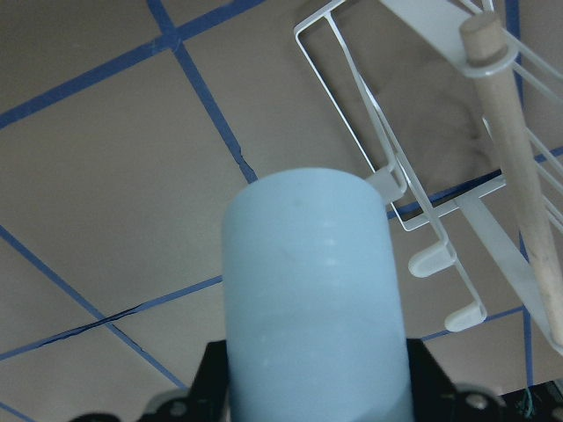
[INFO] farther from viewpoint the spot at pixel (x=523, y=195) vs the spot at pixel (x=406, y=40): the spot at pixel (x=406, y=40)
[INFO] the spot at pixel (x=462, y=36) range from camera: 14 centimeters
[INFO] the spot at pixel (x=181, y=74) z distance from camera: 31 centimeters
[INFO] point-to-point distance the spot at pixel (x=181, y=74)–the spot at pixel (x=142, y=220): 15 centimeters
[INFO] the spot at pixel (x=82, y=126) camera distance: 33 centimeters
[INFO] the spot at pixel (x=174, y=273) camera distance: 44 centimeters
